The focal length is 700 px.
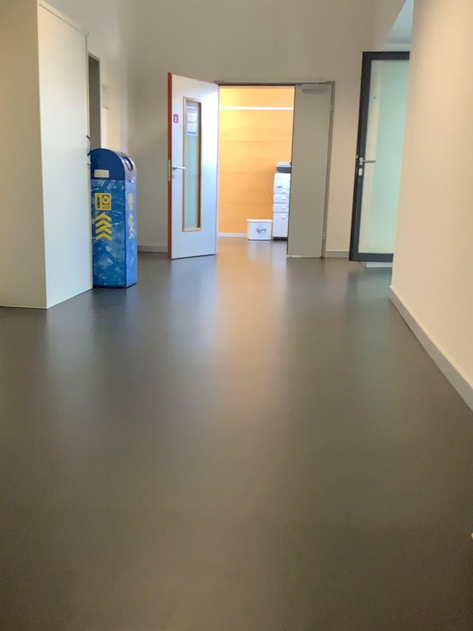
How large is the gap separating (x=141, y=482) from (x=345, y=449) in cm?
68

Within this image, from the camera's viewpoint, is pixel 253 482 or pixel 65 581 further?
pixel 253 482

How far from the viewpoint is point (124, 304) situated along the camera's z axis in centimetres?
480

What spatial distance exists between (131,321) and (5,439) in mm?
2057

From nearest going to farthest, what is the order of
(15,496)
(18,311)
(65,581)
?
1. (65,581)
2. (15,496)
3. (18,311)

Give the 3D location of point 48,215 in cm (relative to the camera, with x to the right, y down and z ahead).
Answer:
(-123, -65, 460)

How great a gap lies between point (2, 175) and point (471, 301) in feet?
9.97

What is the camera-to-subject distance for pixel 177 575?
1.45m

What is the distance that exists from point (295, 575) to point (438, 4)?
10.8 feet

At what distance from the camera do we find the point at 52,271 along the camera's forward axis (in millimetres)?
4722

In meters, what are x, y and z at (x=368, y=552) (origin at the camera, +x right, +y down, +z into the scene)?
(0.30, 0.54, 1.57)

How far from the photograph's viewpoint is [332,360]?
3.32 m

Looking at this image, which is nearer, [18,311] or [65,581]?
[65,581]

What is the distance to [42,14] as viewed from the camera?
4.45 meters

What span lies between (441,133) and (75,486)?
2782 millimetres

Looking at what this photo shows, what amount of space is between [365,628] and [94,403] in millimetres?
1545

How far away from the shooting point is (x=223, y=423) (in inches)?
95.6

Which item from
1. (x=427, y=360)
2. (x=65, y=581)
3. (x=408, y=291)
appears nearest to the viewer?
(x=65, y=581)

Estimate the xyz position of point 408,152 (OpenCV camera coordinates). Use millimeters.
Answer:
(994, -940, 4126)

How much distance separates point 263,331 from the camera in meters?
3.93

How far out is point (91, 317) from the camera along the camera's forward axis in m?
4.33

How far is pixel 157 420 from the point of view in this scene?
8.01 feet
